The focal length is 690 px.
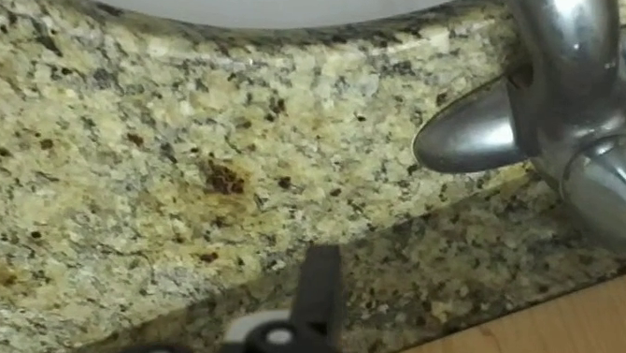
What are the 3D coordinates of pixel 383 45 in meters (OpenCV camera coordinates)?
(0.032, -0.059, 0.309)

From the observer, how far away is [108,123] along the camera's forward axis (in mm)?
332

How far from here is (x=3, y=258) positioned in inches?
15.47

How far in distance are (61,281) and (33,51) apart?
6.04 inches

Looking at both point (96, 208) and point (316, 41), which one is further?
point (96, 208)

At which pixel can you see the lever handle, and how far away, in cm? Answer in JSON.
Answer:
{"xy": [621, 192], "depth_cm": 24.4}

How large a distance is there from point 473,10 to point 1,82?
20.7 cm

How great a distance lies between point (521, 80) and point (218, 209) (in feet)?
0.563

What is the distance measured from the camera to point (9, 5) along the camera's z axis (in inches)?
11.44

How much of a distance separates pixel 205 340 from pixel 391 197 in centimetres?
13.7

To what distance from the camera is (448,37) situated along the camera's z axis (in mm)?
306

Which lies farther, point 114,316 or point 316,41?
point 114,316

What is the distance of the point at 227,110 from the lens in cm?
32.9

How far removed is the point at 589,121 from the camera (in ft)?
0.864

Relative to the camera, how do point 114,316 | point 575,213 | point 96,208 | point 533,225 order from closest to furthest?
point 575,213, point 533,225, point 96,208, point 114,316

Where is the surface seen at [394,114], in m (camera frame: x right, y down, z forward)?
(0.040, -0.030, 0.334)

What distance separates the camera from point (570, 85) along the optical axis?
0.237 meters

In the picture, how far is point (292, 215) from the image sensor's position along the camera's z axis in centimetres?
38.0
